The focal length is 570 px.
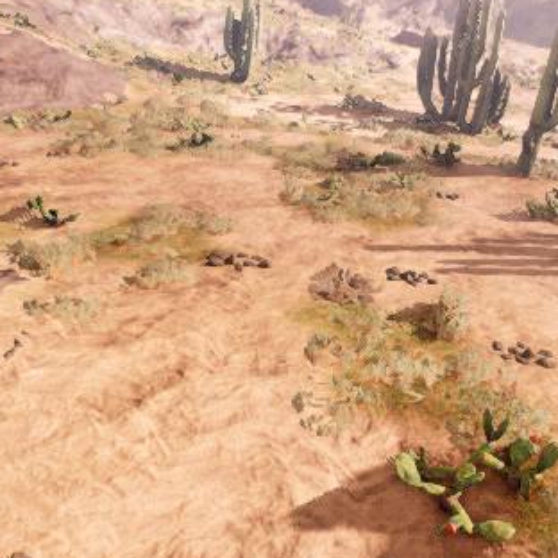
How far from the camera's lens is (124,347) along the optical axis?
557cm

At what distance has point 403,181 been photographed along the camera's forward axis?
11748 mm

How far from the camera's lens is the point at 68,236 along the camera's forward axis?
789 cm

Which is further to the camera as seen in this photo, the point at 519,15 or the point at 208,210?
the point at 519,15

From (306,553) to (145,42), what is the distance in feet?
95.8

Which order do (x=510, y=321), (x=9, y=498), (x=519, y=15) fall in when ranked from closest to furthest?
1. (x=9, y=498)
2. (x=510, y=321)
3. (x=519, y=15)

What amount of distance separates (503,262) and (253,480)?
5.97 m

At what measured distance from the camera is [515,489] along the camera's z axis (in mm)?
4024

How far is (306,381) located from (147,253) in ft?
11.6

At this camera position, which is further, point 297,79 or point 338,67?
point 338,67

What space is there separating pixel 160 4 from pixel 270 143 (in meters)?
20.4

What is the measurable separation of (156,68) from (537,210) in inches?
765

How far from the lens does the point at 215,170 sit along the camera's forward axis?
40.8 feet

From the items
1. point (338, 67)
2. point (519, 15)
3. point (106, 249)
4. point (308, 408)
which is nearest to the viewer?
point (308, 408)

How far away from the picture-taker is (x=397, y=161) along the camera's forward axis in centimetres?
1414

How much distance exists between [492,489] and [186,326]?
3.42 metres

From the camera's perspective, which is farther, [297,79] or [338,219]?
[297,79]

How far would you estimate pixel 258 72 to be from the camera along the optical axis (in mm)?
29238

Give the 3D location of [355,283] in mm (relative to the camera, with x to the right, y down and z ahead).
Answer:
(945, 62, 6858)

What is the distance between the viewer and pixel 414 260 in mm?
8314

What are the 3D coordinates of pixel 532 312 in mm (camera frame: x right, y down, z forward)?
(3191, 420, 6904)

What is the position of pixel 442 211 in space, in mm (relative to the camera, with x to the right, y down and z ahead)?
(3173, -1274, 10766)

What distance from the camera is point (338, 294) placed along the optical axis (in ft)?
21.9
